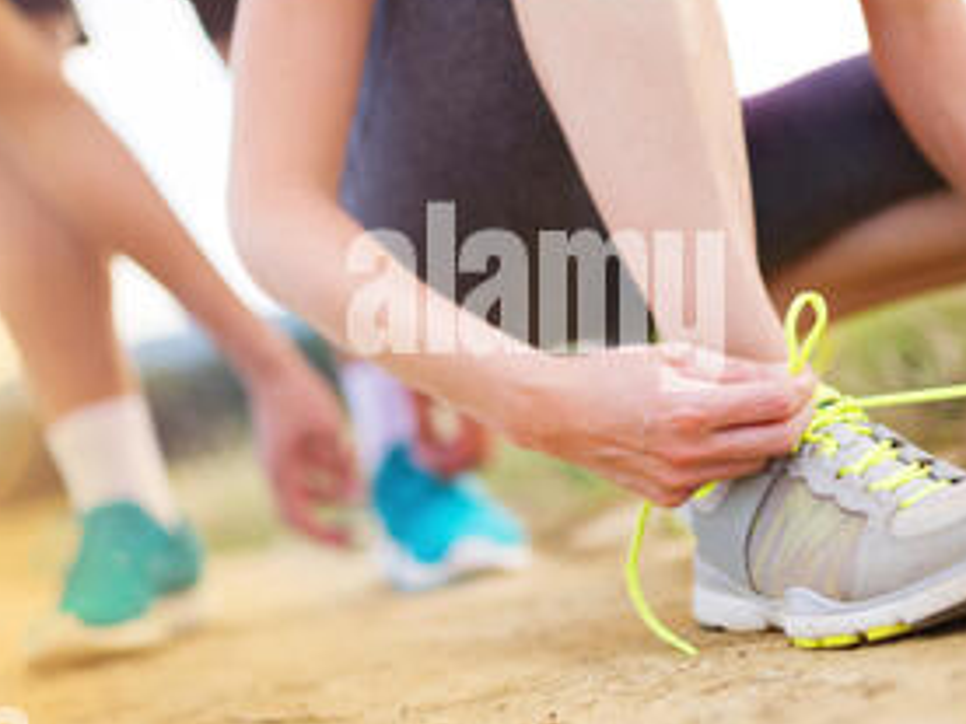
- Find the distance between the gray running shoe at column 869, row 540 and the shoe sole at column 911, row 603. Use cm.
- About 3.7cm.
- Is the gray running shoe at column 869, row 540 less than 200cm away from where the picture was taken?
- Yes.
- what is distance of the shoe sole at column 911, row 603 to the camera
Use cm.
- About 82.7cm.
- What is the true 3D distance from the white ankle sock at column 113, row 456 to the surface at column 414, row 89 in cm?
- About 51.9cm.
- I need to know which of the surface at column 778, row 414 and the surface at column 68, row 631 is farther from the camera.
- The surface at column 68, row 631.
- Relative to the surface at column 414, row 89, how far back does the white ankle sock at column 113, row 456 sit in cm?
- About 34.7cm.
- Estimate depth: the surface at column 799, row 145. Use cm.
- About 112.6cm.
